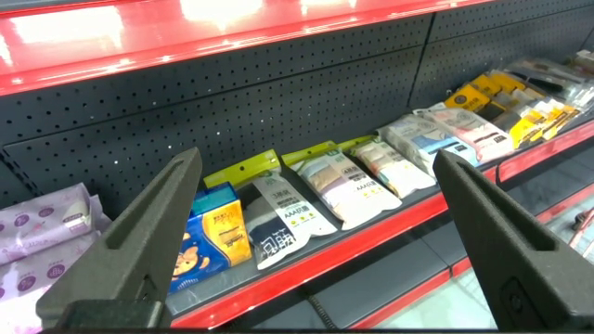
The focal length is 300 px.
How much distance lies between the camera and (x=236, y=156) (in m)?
0.663

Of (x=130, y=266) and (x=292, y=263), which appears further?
(x=292, y=263)

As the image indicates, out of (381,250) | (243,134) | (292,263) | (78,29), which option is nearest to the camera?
(78,29)

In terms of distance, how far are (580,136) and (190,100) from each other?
1.018 meters

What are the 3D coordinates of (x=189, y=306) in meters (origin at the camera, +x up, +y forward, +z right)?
(-0.203, 0.464, -0.168)

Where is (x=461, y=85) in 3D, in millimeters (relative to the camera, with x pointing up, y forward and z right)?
(268, 900, 489)

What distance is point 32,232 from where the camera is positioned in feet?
1.481

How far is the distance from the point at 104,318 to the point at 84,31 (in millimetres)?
186

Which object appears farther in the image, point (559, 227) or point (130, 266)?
point (559, 227)

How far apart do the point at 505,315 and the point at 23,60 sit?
258 millimetres

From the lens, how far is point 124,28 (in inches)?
7.31

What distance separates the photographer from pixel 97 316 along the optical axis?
62 mm

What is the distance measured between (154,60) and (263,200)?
15.49 inches

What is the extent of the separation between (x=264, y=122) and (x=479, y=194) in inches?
22.68

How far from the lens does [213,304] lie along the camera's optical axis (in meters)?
0.473

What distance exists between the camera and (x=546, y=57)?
101.6cm

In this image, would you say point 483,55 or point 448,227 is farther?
point 448,227

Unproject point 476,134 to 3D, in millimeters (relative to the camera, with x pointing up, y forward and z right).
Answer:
(96, 717, 424)

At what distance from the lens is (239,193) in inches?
23.23

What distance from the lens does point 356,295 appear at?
90.7cm

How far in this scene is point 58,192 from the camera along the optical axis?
0.504 meters

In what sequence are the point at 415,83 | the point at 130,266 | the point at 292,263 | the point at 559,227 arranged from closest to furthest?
the point at 130,266 → the point at 292,263 → the point at 415,83 → the point at 559,227

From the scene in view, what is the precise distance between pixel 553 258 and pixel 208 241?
16.84 inches
